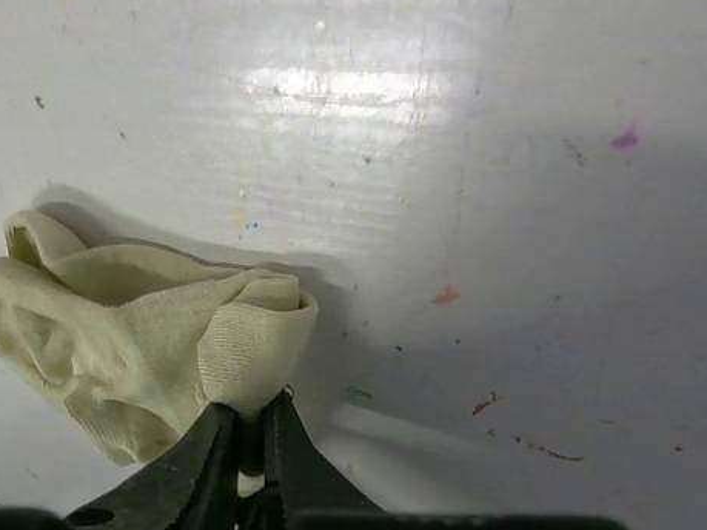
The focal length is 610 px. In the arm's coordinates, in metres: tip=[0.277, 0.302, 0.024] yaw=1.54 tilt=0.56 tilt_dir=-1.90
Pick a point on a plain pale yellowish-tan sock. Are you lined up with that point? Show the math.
Plain pale yellowish-tan sock: at (131, 336)
Spot straight below the gripper: (280, 373)
Offset right in the image ≈ -0.031 m
Offset up in the image ≈ 0.014 m
Image right, in the arm's axes = (cos(yaw), sin(yaw)) = (cos(1.54), sin(1.54)) = (0.031, 1.000)
Image up, in the arm's axes = (-sin(yaw), cos(yaw)) = (-1.000, 0.031)
Move = offset right × image right + offset up × image up = -0.031 × (0.031, 1.000) + 0.014 × (-1.000, 0.031) = (-0.015, -0.031) m
New position = tip + move = (0.277, 0.302) + (-0.015, -0.031) = (0.262, 0.271) m
Distance to move = √((-0.015)² + (-0.031)²) = 0.034 m
Lined up (within 0.02 m)? 0.034 ≥ 0.02, so no
